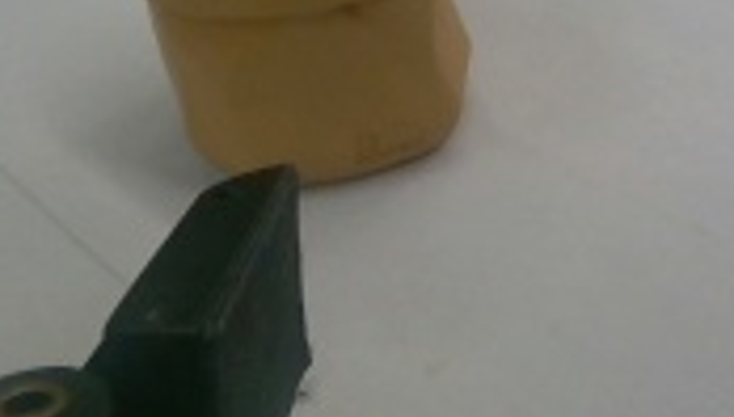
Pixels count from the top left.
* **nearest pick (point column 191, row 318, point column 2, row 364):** point column 191, row 318
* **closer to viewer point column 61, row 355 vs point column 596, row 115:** point column 61, row 355
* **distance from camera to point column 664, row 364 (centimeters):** 20.8
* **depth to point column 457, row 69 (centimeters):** 25.2
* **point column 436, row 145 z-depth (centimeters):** 25.5
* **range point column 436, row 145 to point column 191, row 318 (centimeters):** 18.5
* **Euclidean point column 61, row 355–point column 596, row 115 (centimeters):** 15.7
